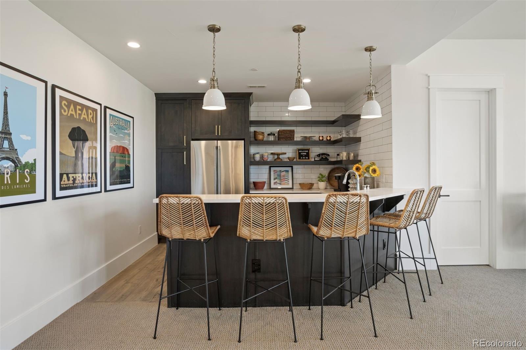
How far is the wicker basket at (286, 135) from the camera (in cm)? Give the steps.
Edges: (277, 135), (294, 135)
True span across the view ≈ 31.9 cm
Span in the image = 294 − 277 = 17 px
Focal length ≈ 300 px
Depth = focal length × true span ÷ span in the image = 300 × 31.9 ÷ 17 = 562.9 cm
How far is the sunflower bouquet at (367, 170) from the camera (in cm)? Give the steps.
Edges: (352, 169), (379, 169)
True span across the view ≈ 33.1 cm
Span in the image = 379 − 352 = 27 px
Depth = focal length × true span ÷ span in the image = 300 × 33.1 ÷ 27 = 367.8 cm
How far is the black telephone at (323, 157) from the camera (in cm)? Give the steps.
Edges: (314, 156), (329, 156)
True span across the view ≈ 28.1 cm
Span in the image = 329 − 314 = 15 px
Depth = focal length × true span ÷ span in the image = 300 × 28.1 ÷ 15 = 562.0 cm
